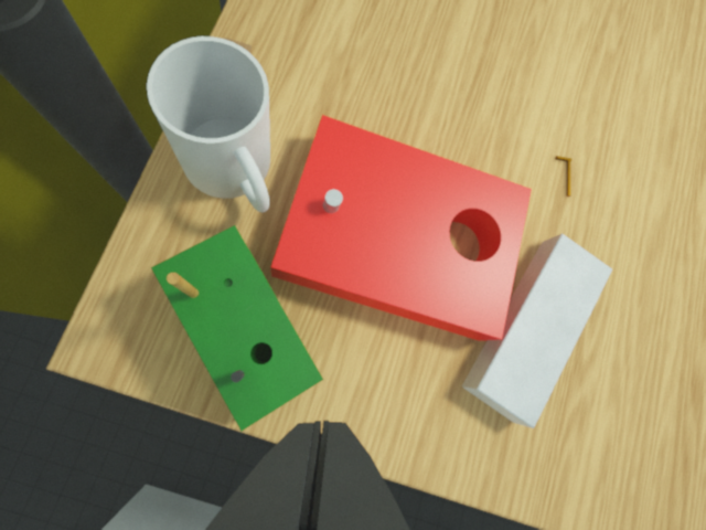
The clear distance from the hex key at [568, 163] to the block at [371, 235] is 2.6 in.
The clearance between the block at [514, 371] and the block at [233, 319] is 5.2 in.
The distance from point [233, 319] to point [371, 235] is 5.1 in.
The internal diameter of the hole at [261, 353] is 0.6 in.
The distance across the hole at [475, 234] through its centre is 1.9 in.
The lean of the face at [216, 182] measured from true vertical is 0°.
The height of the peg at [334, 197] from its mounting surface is 0.8 in.
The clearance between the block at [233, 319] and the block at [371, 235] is 0.4 in.
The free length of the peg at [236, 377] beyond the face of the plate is 1.0 in.
